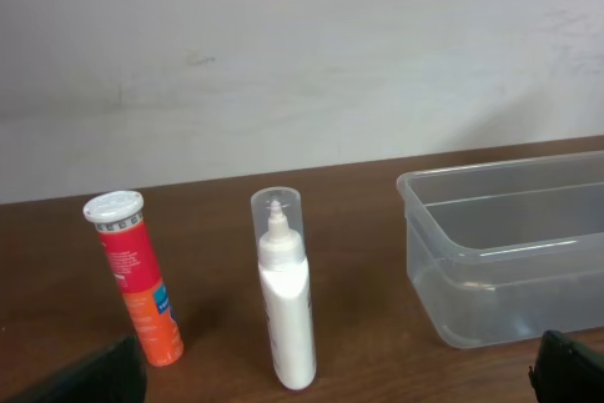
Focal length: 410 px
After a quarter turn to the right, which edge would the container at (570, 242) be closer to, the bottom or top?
bottom

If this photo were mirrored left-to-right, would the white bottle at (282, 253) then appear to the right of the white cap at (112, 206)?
no

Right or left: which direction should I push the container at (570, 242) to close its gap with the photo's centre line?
left

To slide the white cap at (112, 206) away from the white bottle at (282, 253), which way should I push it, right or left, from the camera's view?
left

